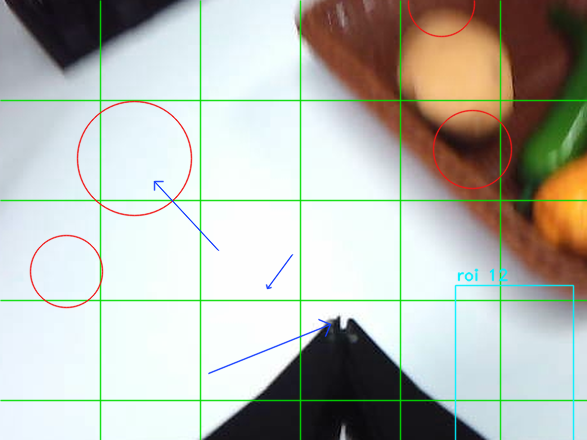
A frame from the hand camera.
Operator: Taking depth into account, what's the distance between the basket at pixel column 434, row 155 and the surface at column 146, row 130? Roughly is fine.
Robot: 26 cm
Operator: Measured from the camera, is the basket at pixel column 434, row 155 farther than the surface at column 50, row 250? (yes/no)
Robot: No
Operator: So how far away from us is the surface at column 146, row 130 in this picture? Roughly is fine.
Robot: 48 cm
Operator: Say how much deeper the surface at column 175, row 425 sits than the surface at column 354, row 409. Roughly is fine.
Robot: 24 cm
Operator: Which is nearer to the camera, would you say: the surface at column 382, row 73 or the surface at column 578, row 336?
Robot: The surface at column 578, row 336
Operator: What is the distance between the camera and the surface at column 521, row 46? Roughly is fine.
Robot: 40 cm
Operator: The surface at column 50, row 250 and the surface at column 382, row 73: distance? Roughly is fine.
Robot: 27 cm
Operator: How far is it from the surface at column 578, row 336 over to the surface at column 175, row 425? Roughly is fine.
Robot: 23 cm
